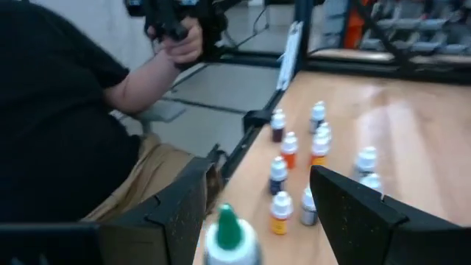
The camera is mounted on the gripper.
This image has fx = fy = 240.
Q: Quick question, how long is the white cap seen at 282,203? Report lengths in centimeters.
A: I'd put the white cap seen at 282,203 at 2.5 centimetres.
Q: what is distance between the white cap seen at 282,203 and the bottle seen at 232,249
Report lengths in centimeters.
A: Estimated: 10.3 centimetres.
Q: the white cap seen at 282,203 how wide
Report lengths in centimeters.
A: It measures about 1.8 centimetres.
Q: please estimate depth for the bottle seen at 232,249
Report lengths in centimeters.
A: 12.2 centimetres.
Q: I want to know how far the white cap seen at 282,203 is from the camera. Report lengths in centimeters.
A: I'd estimate 21.5 centimetres.
